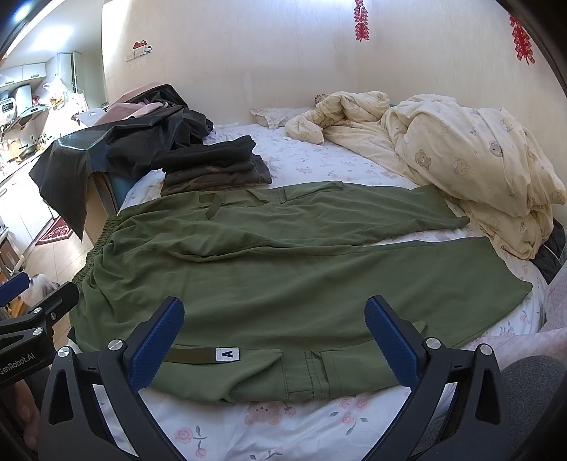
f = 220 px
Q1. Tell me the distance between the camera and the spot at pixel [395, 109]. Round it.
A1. 70 centimeters

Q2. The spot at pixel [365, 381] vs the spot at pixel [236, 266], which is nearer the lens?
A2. the spot at pixel [365, 381]

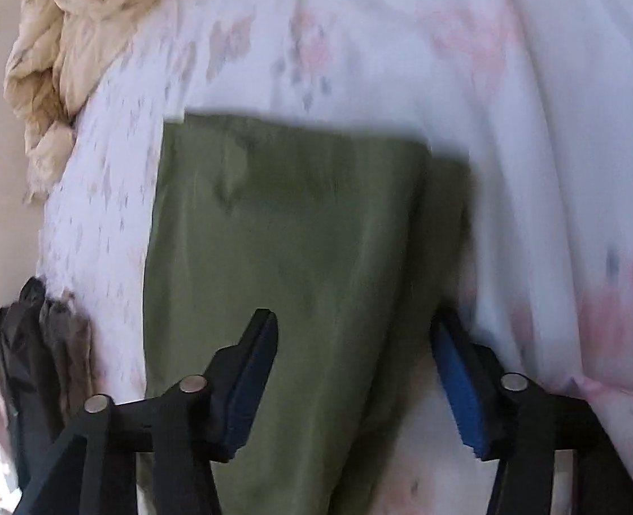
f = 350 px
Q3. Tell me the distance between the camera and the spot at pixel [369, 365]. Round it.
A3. 10 centimeters

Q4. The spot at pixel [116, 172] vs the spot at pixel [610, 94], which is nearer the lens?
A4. the spot at pixel [610, 94]

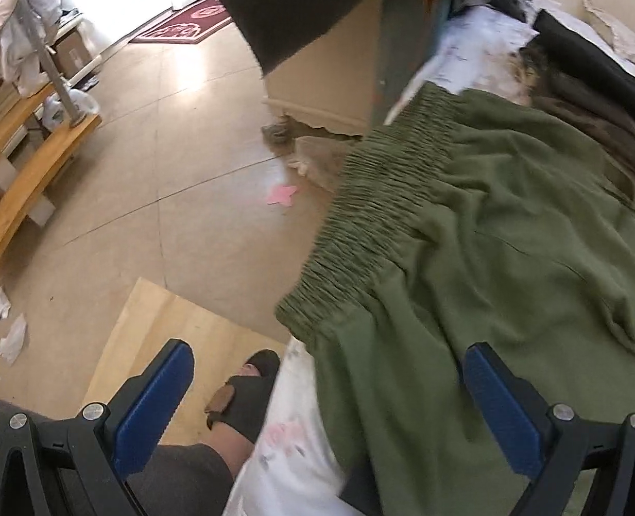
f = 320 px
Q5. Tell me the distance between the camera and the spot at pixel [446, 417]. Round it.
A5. 16 centimeters

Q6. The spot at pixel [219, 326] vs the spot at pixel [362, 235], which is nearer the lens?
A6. the spot at pixel [362, 235]

